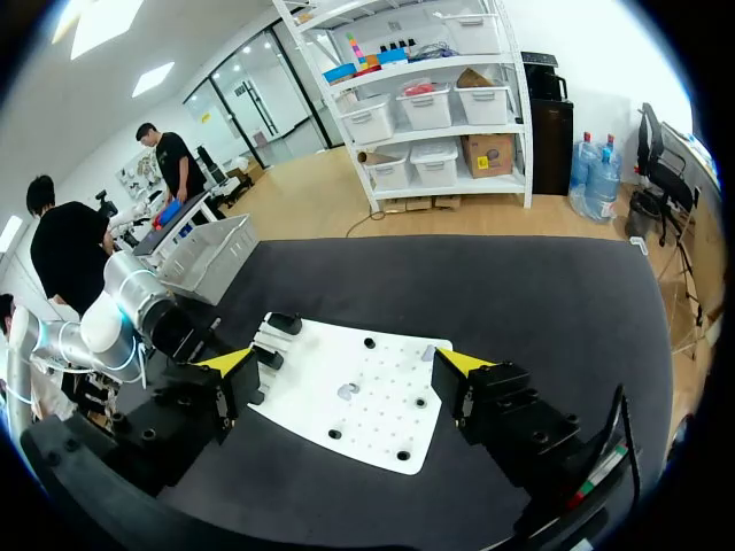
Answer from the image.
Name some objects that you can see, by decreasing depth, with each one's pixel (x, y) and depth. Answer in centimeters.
1. brown cardboard box: [397, 206], 175.1 cm
2. brown cardboard box: [423, 202], 164.5 cm
3. white storage bin: [396, 175], 156.6 cm
4. brown cardboard box: [451, 201], 154.6 cm
5. white storage bin: [435, 163], 136.2 cm
6. white metal shelf: [513, 183], 127.8 cm
7. white metal shelf: [403, 133], 127.4 cm
8. brown cardboard box: [486, 155], 127.0 cm
9. white storage bin: [369, 121], 123.1 cm
10. white storage bin: [427, 110], 109.5 cm
11. white storage bin: [482, 106], 93.8 cm
12. white storage bin: [202, 266], 66.1 cm
13. white perforated board: [364, 396], 24.9 cm

